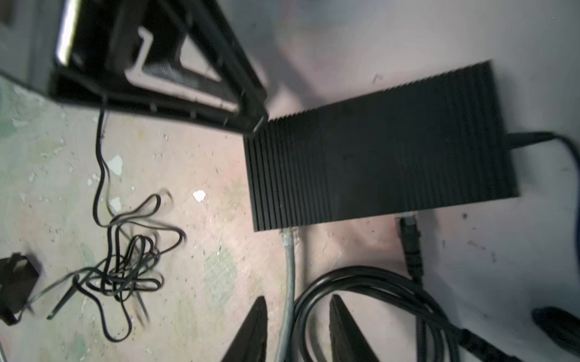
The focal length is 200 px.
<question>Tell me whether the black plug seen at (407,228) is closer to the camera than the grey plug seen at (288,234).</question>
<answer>yes</answer>
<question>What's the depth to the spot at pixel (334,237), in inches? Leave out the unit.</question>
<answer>5.7</answer>
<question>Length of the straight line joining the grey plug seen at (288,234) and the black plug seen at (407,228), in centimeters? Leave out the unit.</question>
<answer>7.4</answer>
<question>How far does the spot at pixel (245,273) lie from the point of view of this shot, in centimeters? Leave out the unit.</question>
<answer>16.0</answer>
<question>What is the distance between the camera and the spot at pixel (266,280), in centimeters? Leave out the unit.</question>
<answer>15.6</answer>
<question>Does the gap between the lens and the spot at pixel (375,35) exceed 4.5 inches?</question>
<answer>yes</answer>
